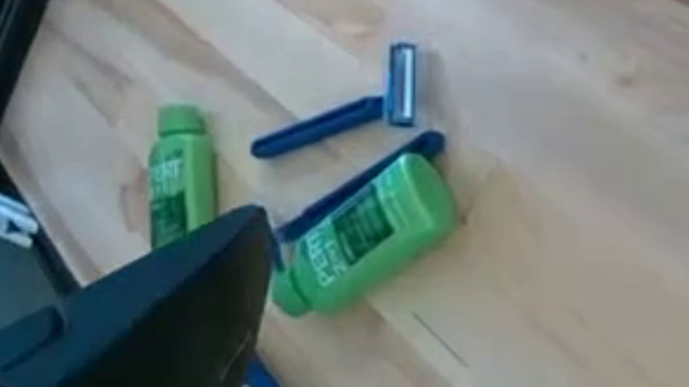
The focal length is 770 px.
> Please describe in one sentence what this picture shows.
Two green bottles with white lettering and blue disposable razors lie on a light wooden surface, with a dark gripper finger in the foreground.
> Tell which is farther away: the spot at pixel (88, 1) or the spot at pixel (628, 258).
the spot at pixel (88, 1)
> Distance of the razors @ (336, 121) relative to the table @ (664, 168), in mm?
160 mm
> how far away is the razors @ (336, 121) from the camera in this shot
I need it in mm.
368 mm
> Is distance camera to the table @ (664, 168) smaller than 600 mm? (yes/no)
yes
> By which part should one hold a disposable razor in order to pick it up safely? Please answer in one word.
Handle
